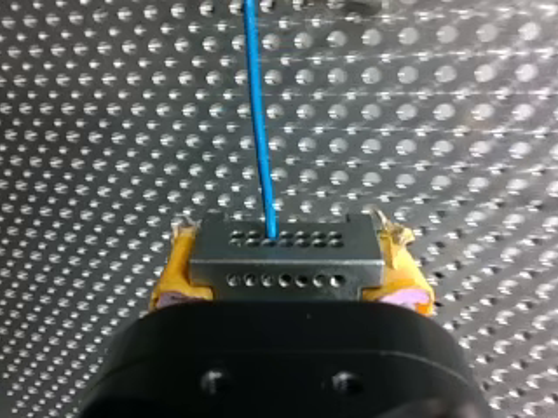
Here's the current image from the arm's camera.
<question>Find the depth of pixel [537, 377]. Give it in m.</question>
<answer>0.316 meters or so.</answer>
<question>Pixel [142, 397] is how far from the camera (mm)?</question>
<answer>Close to 70 millimeters.</answer>
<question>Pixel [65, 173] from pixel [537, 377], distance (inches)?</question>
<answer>Somewhere around 14.0 inches.</answer>
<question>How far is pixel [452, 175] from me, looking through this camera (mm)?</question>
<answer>The depth is 299 millimeters.</answer>
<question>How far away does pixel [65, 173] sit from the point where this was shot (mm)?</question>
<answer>Estimated at 401 millimeters.</answer>
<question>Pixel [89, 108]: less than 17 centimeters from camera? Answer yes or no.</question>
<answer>No</answer>
